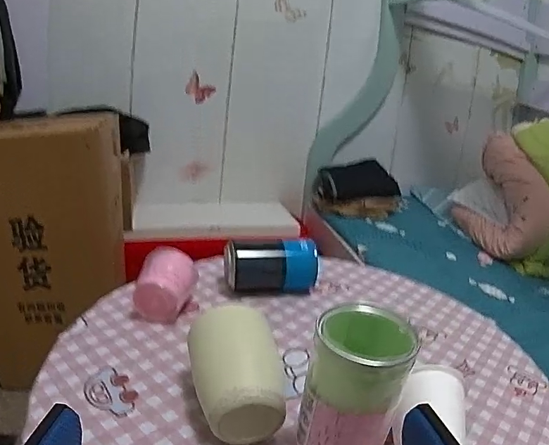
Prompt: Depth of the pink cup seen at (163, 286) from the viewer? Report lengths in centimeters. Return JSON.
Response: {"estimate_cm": 45.6}

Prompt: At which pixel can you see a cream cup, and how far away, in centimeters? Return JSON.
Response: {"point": [237, 384], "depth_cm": 30.1}

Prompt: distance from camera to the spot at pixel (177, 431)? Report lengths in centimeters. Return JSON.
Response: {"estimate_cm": 32.3}

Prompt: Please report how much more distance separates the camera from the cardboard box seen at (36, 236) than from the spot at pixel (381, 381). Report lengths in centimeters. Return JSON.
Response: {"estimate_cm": 78.9}

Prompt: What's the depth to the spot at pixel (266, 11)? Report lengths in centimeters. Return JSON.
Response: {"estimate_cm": 165.1}

